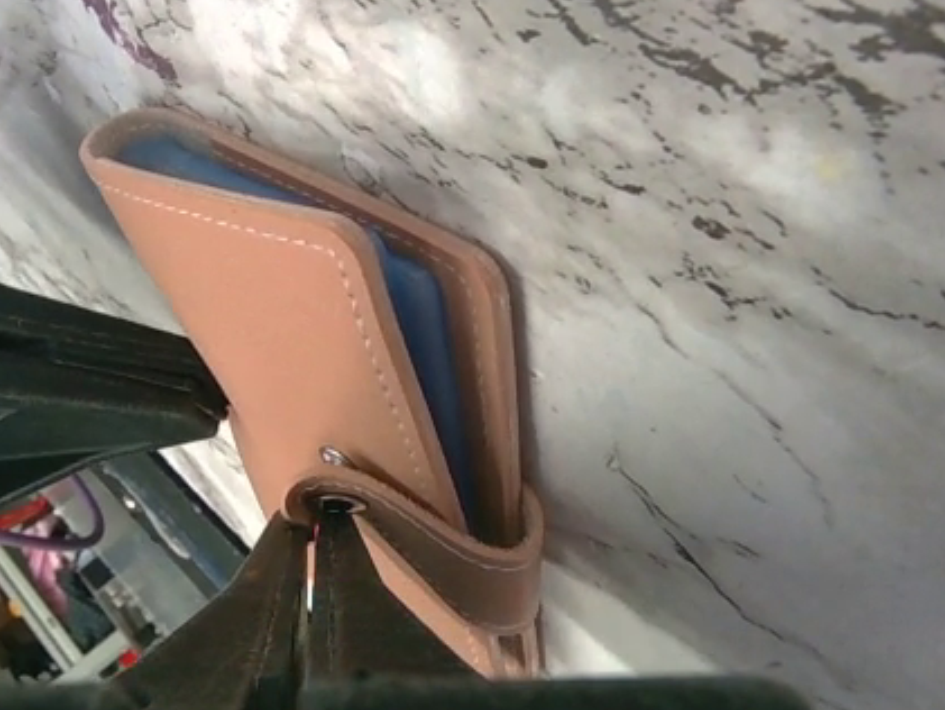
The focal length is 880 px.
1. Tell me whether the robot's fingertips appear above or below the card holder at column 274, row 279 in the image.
Below
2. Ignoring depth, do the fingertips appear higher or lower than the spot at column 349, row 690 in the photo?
Higher
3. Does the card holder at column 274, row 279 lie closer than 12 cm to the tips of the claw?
Yes
